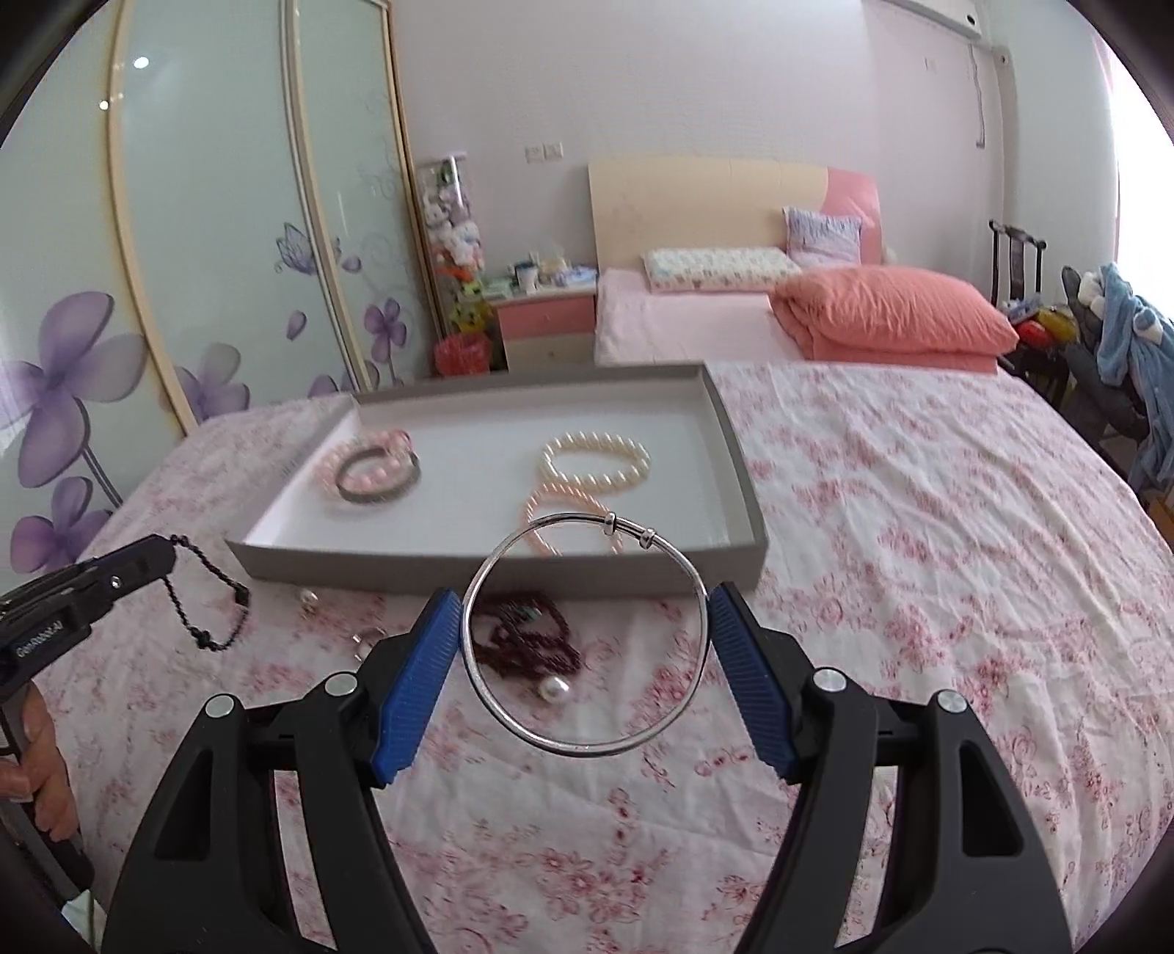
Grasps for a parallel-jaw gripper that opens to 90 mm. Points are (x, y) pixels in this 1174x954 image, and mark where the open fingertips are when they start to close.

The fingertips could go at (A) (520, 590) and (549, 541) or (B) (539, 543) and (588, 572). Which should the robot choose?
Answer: B

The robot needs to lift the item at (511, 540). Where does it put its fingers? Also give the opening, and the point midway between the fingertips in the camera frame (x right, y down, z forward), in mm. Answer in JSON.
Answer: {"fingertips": [[483, 607], [608, 521]], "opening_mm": 72, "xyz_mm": [-16, 38, 198]}

